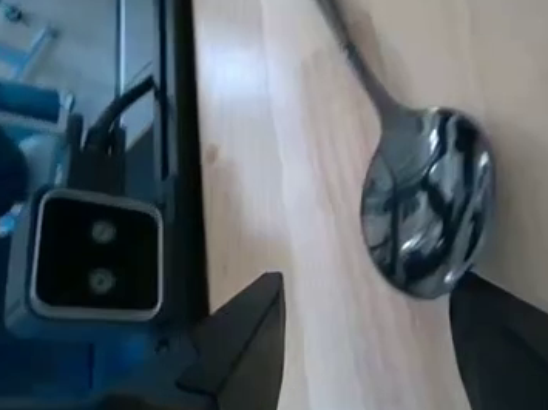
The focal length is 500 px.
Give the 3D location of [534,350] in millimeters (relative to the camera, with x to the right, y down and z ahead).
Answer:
(36, 20, 65)

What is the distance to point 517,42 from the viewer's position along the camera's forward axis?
85mm

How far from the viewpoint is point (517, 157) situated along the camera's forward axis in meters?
0.081

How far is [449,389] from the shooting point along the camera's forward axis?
8.8 centimetres

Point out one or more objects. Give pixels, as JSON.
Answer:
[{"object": "glossy black teardrop-bowled metal spoon", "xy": [426, 221]}]

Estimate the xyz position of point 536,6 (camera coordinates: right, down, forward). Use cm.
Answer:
(4.6, -3.5, 8.3)

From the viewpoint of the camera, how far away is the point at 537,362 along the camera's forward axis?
0.064 meters

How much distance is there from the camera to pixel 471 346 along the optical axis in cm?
8.4

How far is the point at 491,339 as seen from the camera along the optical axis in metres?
0.077

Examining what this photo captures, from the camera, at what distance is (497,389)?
75 mm

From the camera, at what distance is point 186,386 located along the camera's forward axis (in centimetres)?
5.9
